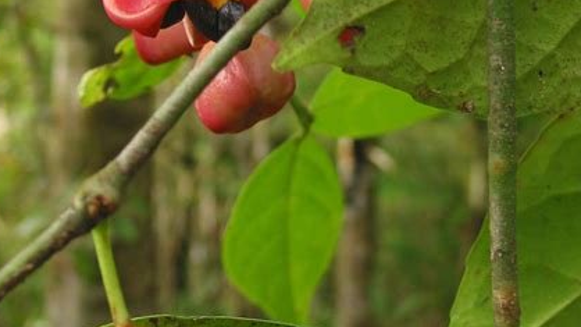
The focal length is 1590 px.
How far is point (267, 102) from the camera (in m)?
0.161
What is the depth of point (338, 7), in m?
0.145
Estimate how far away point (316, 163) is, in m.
0.230
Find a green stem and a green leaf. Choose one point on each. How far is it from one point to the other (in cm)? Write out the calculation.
Green stem: at (110, 274), depth: about 13.7 cm
Green leaf: at (285, 228), depth: about 23.5 cm
Difference across the image: about 1.5 cm
Depth difference = 23.5 - 13.7 = 9.8 cm
Distance = sqrt(difference across the image^2 + depth difference^2) = sqrt(1.5^2 + 9.8^2) = 9.9 cm
